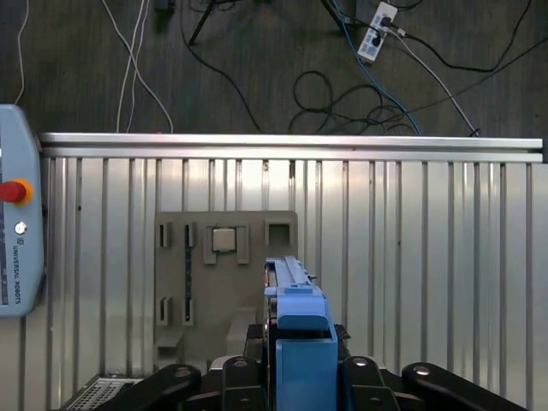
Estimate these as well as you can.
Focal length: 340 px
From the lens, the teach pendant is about 46.5 cm away.
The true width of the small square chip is 3.3 cm.
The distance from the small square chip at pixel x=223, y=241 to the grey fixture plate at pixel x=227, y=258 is 2.7 cm.
